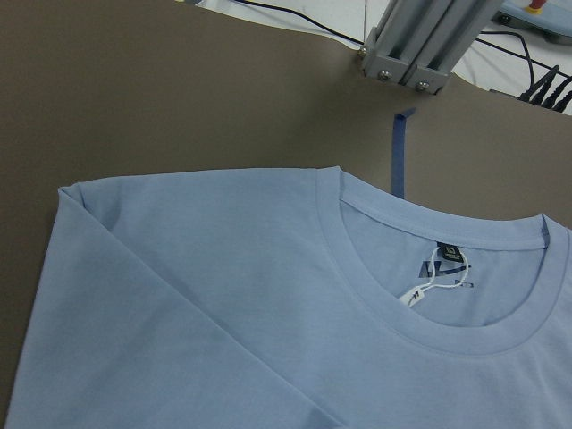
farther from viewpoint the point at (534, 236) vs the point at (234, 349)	The point at (534, 236).
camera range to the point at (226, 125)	29cm.
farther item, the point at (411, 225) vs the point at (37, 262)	The point at (411, 225).
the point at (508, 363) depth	25cm.
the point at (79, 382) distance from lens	20cm.
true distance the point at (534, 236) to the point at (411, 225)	10cm.
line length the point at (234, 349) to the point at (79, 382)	8cm.
